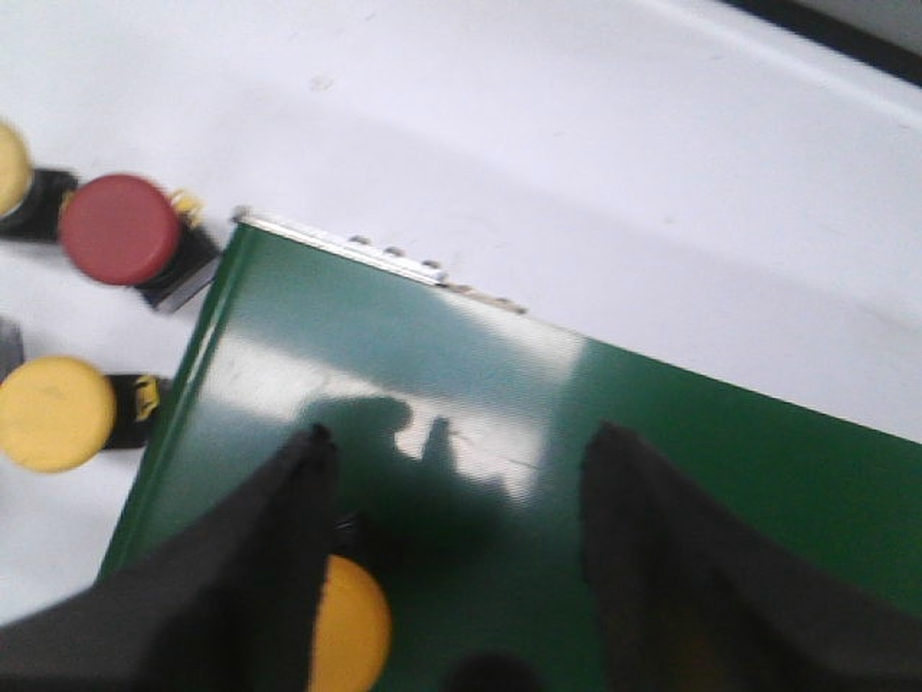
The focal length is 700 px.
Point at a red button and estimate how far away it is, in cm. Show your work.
Pixel: (120, 224)
Endpoints: (70, 200), (169, 259)
Apparent size = sqrt((169 - 70)^2 + (259 - 200)^2) = 115 px
Actual size: about 3.7 cm
Depth = focal length * actual size / apparent size = 700 * 3.7 / 115 = 22.5 cm
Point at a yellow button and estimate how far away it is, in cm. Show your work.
Pixel: (55, 397)
Endpoints: (58, 356), (58, 470)
Apparent size = 470 - 356 = 114 px
Actual size: about 3.7 cm
Depth = focal length * actual size / apparent size = 700 * 3.7 / 114 = 22.7 cm
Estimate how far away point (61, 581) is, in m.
0.292
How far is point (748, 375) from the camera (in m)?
0.338
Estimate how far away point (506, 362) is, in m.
0.256
